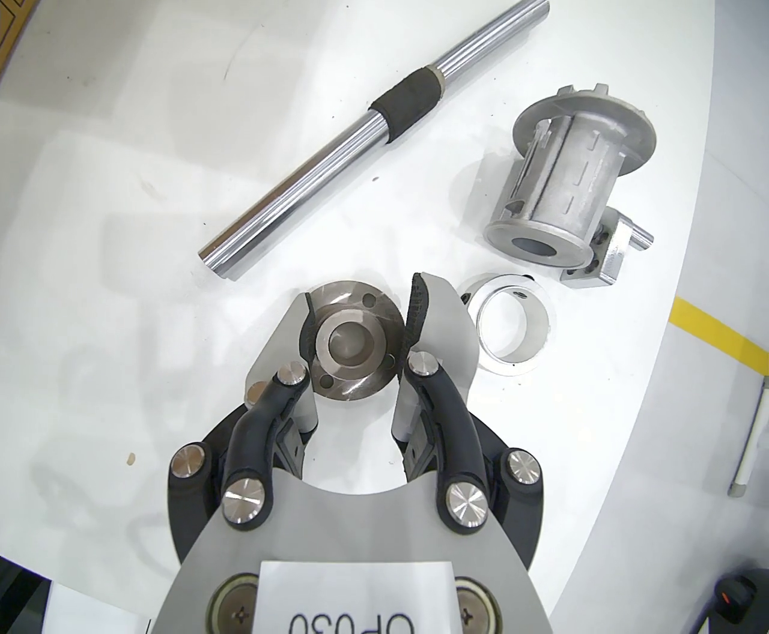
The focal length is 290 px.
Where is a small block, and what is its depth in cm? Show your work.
Position in the image: (608, 258)
Edge pixels: (587, 287), (632, 221)
Size in pixels = sqrt((632 - 587)^2 + (287 - 221)^2) = 80 px
Actual size: about 3.9 cm
Depth = focal length * actual size / size in pixels = 290 * 3.9 / 80 = 14.1 cm
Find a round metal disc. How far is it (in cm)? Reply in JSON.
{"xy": [354, 340], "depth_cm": 10.6}
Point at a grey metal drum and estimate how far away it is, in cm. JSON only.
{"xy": [563, 191], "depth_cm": 10.8}
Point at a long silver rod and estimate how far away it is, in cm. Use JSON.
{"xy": [373, 137], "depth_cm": 12.8}
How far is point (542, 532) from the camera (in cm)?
15.6
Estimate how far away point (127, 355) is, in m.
0.13
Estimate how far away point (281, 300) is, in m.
0.14
